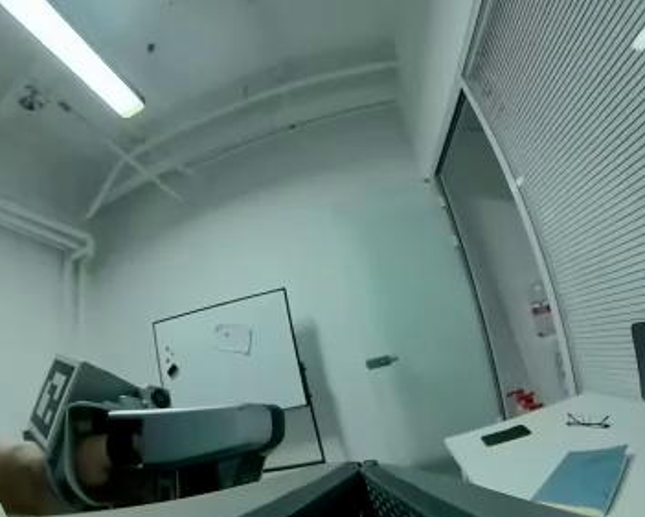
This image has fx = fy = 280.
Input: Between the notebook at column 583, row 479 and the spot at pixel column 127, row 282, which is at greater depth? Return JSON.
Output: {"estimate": "spot at pixel column 127, row 282"}
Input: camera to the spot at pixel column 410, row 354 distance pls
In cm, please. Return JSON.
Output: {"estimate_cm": 180}
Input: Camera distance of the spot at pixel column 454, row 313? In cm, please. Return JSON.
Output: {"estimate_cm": 182}
